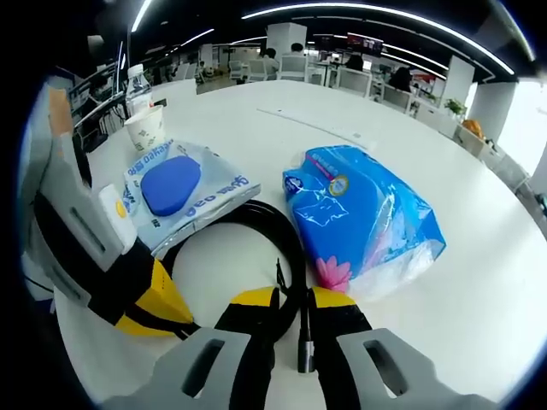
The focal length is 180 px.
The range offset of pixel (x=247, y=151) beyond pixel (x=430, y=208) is sixteen centimetres.
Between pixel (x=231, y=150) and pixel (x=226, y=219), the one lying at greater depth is pixel (x=231, y=150).
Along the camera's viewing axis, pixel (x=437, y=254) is eleven centimetres out.
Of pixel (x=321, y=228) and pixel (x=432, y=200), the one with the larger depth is pixel (x=432, y=200).
